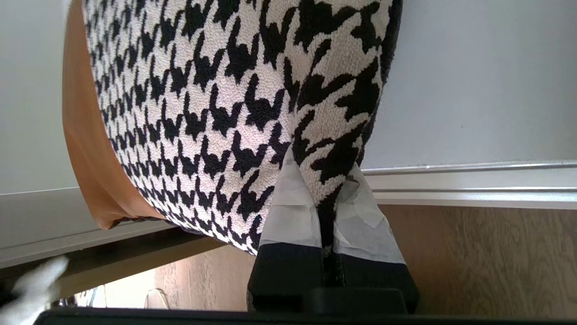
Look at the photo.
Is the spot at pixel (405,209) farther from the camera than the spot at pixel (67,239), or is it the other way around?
The spot at pixel (405,209)
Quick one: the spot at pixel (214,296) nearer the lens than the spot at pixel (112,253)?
No
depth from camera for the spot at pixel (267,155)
14.4 centimeters
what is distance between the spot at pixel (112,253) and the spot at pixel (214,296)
65.3 centimeters
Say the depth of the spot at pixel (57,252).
50.0 centimeters
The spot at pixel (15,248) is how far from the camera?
45.7 centimeters
